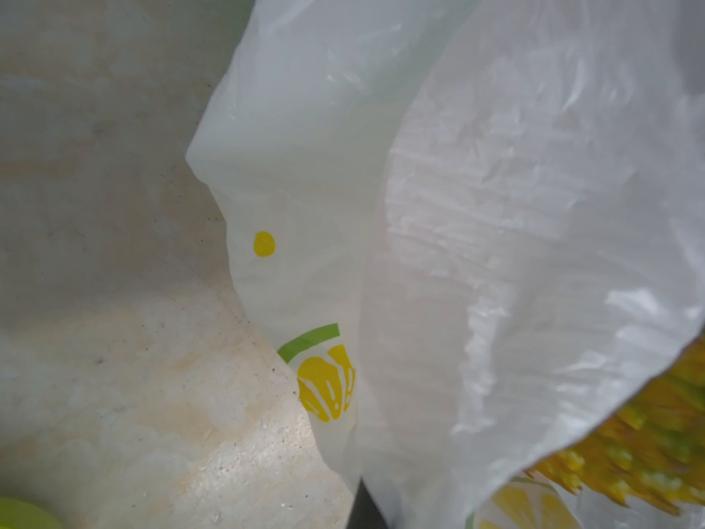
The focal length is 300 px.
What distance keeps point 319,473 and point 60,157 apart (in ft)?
0.84

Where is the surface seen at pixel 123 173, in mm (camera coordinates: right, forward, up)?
(-138, 198, 51)

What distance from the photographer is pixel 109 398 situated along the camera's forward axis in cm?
18.5

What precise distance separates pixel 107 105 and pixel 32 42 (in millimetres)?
39

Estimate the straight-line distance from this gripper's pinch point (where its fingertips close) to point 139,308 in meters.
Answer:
0.18

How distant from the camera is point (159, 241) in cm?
20.2

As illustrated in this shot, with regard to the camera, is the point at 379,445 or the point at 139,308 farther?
the point at 139,308

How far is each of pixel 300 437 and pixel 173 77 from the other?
0.825 feet

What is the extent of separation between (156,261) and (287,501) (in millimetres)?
185

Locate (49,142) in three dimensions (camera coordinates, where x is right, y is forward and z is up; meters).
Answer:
(-0.166, 0.186, 0.063)

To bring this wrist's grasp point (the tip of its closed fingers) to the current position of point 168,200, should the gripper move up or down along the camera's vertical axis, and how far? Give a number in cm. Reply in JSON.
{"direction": "up", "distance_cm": 9.3}

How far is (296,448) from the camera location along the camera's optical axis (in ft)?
0.74

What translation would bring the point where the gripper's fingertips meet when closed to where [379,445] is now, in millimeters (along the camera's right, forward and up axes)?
(-3, -27, 17)

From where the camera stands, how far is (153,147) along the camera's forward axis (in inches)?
8.08

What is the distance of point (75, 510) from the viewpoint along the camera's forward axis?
0.574ft

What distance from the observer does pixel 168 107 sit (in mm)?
210

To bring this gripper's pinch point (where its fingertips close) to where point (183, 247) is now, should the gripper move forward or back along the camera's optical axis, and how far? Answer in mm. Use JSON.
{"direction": "forward", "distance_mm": 115}

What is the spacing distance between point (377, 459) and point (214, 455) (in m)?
0.19

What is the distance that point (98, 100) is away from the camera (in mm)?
196

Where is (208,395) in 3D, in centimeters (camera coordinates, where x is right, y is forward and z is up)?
(-9.5, 20.5, -8.3)

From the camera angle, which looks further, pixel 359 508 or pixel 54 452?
pixel 54 452

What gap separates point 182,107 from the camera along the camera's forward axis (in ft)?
0.70

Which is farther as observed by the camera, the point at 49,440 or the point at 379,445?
the point at 49,440

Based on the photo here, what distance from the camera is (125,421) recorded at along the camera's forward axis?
0.613 feet

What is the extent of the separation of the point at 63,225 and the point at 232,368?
122 mm
